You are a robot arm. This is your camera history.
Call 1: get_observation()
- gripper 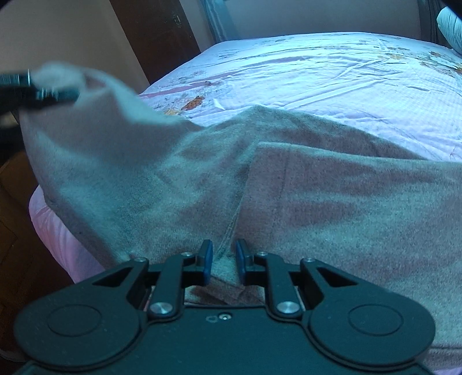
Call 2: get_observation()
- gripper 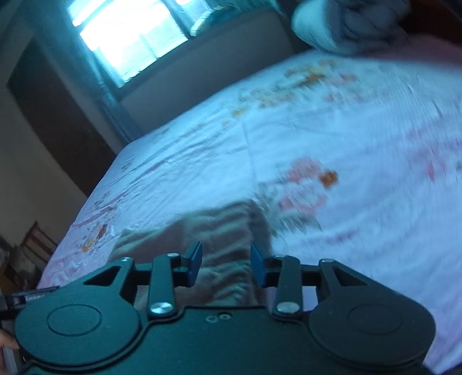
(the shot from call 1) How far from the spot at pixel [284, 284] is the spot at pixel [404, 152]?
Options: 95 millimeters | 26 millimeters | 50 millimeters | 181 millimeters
181 millimeters
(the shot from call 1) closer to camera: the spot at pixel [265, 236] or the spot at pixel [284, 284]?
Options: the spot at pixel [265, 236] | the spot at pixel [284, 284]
the spot at pixel [284, 284]
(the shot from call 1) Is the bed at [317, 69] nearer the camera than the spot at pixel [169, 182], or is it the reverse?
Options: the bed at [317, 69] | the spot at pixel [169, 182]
the spot at pixel [169, 182]
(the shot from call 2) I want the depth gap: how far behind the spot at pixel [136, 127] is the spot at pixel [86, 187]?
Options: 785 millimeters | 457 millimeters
457 millimeters
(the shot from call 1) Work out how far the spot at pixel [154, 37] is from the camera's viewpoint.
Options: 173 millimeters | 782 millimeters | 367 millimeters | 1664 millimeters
1664 millimeters
